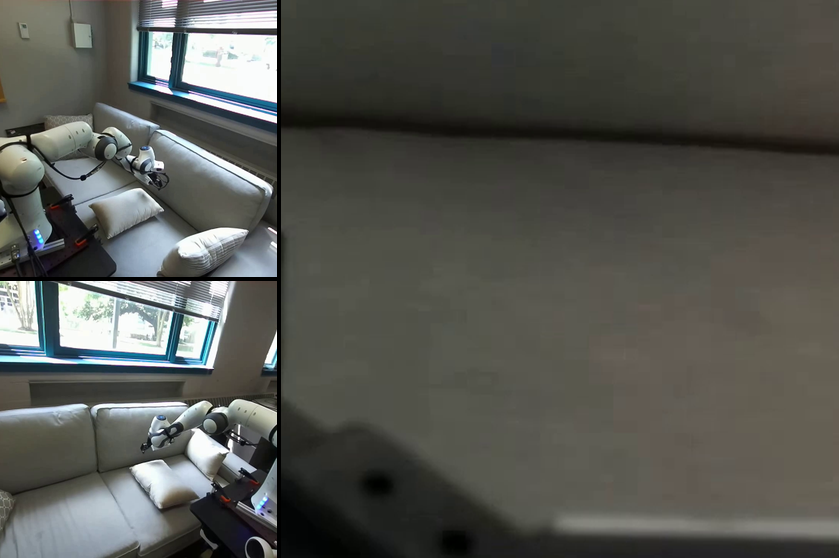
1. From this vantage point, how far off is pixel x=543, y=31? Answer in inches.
roughly 12.2in
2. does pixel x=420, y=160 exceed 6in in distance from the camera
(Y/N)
Y
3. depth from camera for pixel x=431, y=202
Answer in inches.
roughly 11.3in
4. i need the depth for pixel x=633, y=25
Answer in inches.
roughly 12.3in
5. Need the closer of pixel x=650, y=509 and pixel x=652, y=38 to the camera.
pixel x=650, y=509
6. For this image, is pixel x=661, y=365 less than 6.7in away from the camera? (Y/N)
N
